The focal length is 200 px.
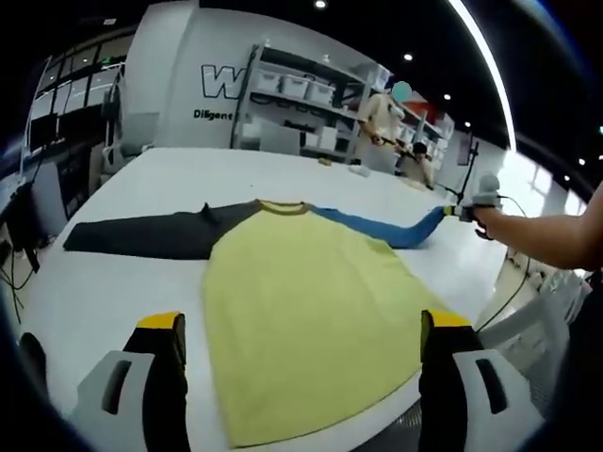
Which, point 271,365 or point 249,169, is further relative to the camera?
point 249,169

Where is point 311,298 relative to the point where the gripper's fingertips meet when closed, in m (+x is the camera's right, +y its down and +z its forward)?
(0.010, 0.044, 0.125)

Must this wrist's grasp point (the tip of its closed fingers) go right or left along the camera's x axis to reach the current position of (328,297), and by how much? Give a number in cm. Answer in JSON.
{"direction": "right", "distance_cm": 3.3}

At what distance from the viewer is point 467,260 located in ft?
1.549

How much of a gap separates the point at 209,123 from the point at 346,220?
2.463m

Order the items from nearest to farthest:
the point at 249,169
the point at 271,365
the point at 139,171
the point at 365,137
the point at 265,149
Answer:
the point at 271,365 < the point at 139,171 < the point at 249,169 < the point at 365,137 < the point at 265,149

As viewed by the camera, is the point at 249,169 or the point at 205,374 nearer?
the point at 205,374

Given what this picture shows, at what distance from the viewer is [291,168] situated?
85.7 cm

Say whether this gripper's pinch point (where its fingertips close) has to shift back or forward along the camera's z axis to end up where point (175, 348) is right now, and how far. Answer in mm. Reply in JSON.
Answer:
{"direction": "back", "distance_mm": 58}

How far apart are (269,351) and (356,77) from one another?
2853mm

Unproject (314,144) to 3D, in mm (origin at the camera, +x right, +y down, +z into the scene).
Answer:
(103, -1028, 2389)

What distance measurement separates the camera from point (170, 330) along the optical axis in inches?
2.75

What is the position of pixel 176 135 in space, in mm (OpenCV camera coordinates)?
(-1634, -1145, 1951)

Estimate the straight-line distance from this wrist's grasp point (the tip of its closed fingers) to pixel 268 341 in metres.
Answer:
0.095

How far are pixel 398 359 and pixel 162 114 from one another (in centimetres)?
262.3

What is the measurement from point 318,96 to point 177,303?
7.875ft

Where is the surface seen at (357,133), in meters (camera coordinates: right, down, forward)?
(0.696, -1.250, 2.440)

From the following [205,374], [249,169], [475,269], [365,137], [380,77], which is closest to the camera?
[205,374]

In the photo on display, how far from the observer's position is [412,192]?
3.786 ft

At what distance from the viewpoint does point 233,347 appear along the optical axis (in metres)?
0.161

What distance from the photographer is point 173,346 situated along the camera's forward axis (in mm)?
65

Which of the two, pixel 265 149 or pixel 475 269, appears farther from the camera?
pixel 265 149

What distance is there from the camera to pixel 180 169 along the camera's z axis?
55.3 cm

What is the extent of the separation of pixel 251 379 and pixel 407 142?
379.1cm

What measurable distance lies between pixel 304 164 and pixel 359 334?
918mm

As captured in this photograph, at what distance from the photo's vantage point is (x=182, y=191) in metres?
0.422

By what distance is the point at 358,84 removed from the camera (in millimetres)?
2251
